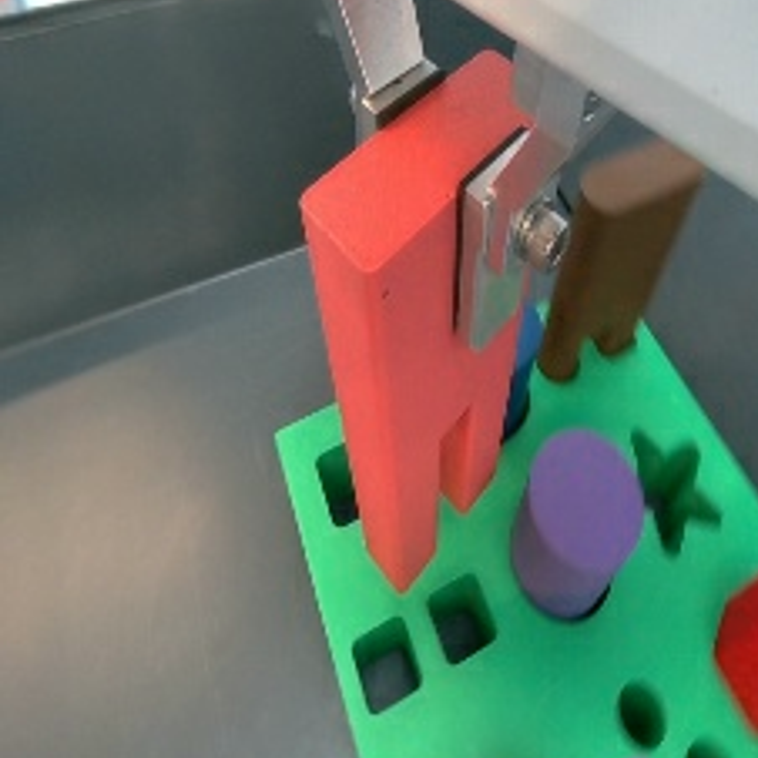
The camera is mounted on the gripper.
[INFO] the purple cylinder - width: 47 millimeters
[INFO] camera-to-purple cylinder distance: 220 millimeters
